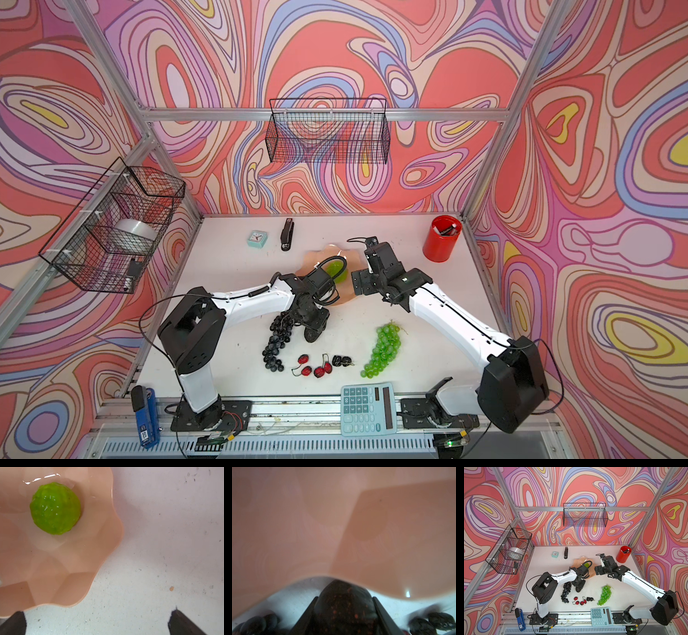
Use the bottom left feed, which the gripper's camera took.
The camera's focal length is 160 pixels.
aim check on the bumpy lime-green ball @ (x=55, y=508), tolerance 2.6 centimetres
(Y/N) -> N
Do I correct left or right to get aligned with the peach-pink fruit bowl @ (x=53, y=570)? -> left
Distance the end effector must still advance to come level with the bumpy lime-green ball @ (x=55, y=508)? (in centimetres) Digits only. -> 14
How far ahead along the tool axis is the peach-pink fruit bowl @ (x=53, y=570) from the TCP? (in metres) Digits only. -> 0.13
